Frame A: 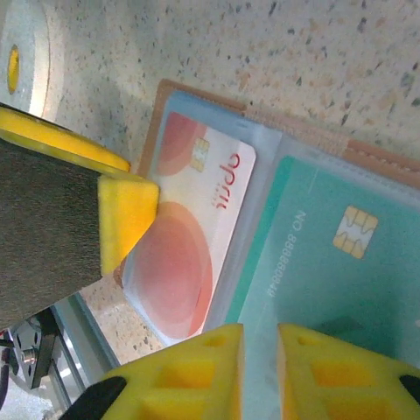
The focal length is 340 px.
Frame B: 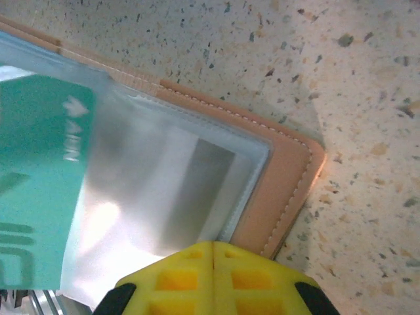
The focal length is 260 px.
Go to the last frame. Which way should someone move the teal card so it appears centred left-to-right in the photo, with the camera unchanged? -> right
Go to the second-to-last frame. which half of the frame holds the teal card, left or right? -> right
